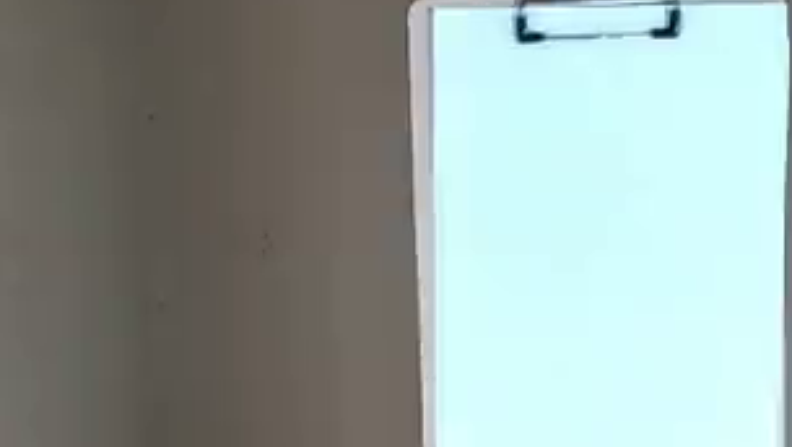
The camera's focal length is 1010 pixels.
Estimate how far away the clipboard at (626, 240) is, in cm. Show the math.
Physical span ~ 22.0 cm
Endpoints: (420, 247), (786, 236)
Span in pixels = sqrt((786 - 420)**2 + (247 - 236)**2) = 366 px
Distance = focal length * physical span / span in pixels = 1010 * 22.0 / 366 = 60.7 cm
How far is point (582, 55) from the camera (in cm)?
59.4
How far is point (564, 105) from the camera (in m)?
0.596
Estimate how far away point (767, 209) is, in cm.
60.2
